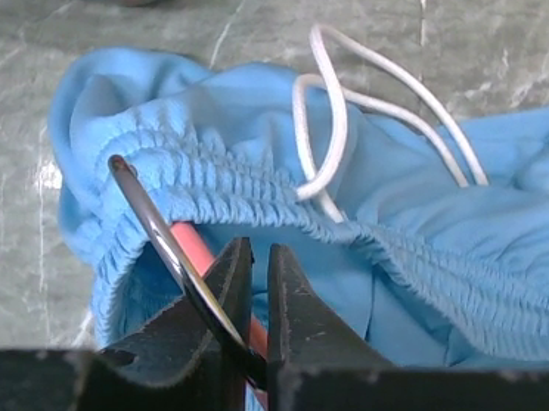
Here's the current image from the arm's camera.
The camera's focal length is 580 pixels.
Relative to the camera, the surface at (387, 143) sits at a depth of 12.8 in.
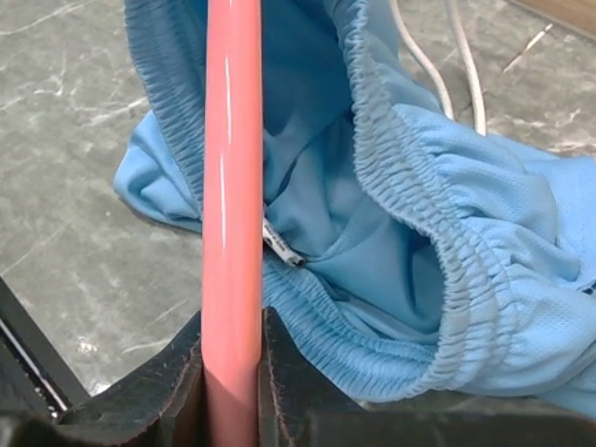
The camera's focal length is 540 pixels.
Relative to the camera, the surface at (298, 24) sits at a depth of 9.9 in.
